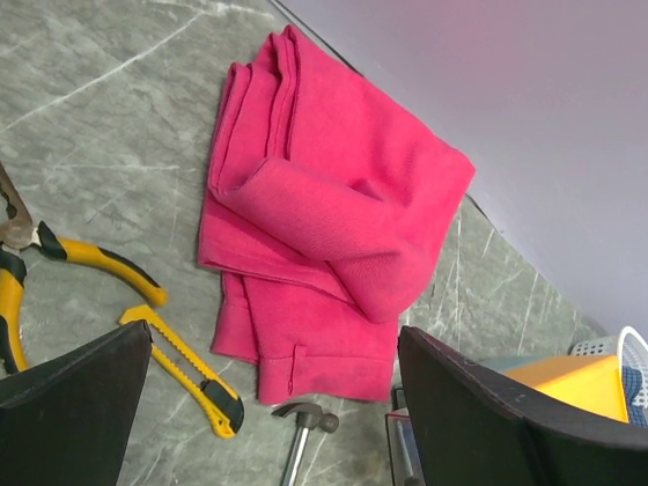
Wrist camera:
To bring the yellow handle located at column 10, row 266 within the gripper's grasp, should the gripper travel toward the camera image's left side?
Yes
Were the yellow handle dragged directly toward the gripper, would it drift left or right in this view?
Right
